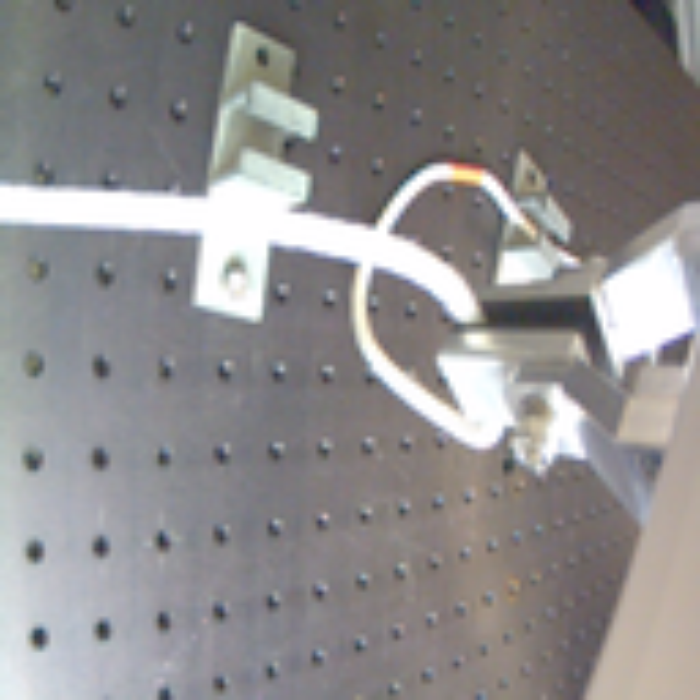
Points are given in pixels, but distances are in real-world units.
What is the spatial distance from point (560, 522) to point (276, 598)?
220mm

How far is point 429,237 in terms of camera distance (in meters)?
0.29

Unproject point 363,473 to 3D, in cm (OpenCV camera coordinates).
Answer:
(0.8, 4.1, 26.4)

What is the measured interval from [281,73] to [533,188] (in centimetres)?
18.0

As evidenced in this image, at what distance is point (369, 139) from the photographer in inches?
10.31

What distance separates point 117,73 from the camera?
0.624ft

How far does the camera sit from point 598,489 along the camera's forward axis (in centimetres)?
40.3

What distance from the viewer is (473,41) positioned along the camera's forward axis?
0.31m

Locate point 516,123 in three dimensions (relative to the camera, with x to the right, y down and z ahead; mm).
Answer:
(103, -105, 332)

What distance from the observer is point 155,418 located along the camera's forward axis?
0.668 feet

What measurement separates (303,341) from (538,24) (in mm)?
240

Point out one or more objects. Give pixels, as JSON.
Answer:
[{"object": "cable", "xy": [330, 243]}]

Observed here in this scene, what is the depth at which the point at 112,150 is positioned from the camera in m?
0.19

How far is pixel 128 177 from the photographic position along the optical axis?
195 mm

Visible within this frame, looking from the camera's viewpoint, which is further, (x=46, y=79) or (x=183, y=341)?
(x=183, y=341)

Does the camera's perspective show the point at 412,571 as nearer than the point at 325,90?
No

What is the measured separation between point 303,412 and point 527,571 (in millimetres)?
190

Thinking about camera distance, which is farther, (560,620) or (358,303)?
(560,620)
